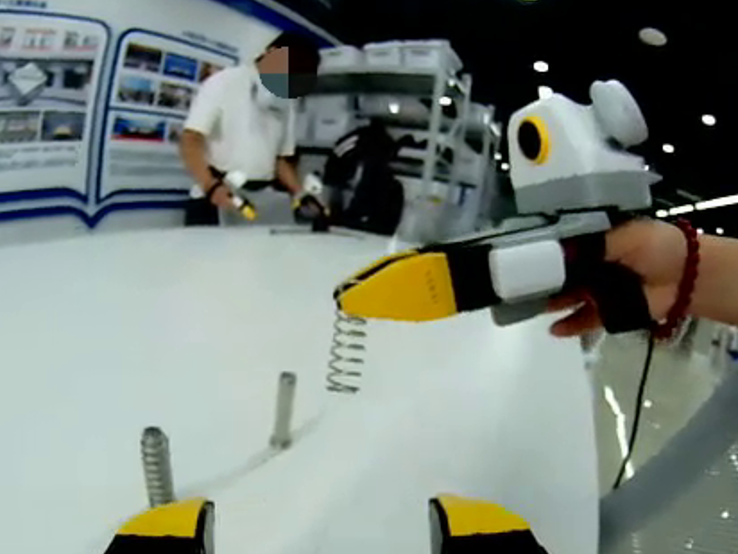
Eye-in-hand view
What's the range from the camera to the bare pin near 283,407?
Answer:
0.24 m
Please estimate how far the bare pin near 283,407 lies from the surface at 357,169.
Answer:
2.39 m
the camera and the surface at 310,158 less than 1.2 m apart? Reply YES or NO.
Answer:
NO
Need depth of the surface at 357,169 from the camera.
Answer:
2.49 m
